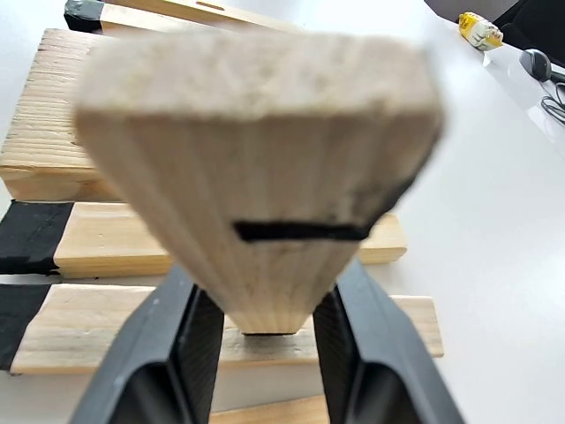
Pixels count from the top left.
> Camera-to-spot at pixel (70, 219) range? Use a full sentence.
From where the picture was taken, the spot at pixel (70, 219) is about 4.9 inches away.
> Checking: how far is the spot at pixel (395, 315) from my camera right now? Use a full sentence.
Along the camera's viewing axis, the spot at pixel (395, 315) is 2.4 inches out.
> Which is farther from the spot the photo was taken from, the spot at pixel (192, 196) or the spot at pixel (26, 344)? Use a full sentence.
In this photo, of the spot at pixel (192, 196) and the spot at pixel (26, 344), the more distant one is the spot at pixel (26, 344).
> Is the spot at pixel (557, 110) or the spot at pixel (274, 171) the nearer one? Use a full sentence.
Measured from the camera, the closer of the spot at pixel (557, 110) and the spot at pixel (274, 171) is the spot at pixel (274, 171).
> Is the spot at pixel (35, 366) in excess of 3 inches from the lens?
Yes
